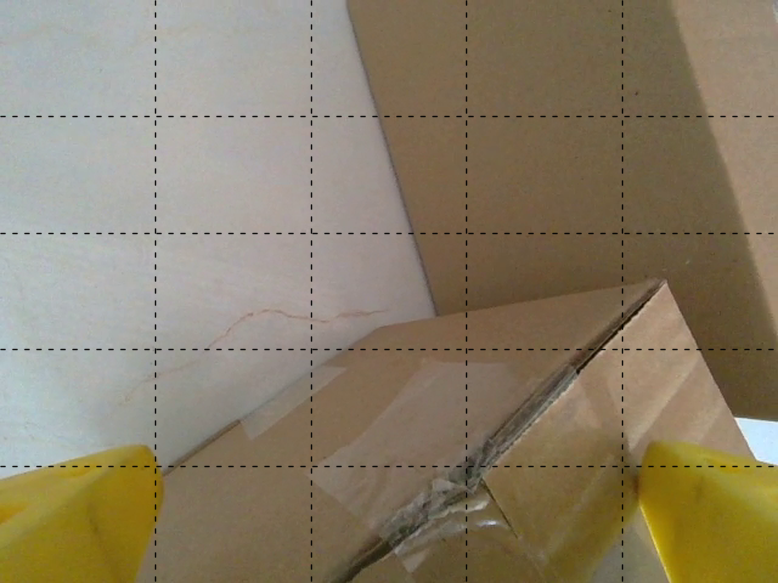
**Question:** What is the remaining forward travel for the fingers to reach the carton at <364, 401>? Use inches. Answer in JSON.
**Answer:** {"answer_in": 1.8}

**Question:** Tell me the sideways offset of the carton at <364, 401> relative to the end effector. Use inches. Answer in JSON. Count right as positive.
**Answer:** {"right_in": -0.4}

